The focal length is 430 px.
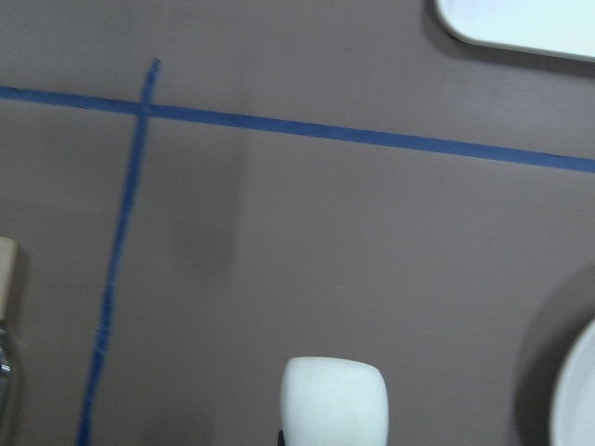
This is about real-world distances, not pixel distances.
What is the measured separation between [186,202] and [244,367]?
5.01 inches

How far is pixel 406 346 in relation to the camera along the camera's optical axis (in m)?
0.311

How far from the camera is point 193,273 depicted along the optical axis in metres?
0.315

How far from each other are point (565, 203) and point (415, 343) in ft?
0.495

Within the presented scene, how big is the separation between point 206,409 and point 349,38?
290 millimetres

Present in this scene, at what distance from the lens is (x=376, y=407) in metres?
0.135

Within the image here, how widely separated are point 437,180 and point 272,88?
13.9cm

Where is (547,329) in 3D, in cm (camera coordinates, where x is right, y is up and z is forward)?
(17.9, -7.5, 30.9)

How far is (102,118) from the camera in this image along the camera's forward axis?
0.323 meters

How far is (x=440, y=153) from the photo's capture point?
1.044 feet

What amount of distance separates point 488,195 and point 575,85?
0.350 feet

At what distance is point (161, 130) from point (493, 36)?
0.256m

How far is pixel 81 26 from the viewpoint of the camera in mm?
328

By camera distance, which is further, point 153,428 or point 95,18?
point 95,18

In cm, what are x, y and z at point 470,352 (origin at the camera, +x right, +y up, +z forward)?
(12.4, -9.1, 31.0)

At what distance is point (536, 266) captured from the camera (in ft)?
1.027

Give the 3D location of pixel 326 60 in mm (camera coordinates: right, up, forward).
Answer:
(21, 123, 323)

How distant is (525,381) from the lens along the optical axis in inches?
12.08

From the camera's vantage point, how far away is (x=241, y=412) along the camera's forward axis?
0.308 m
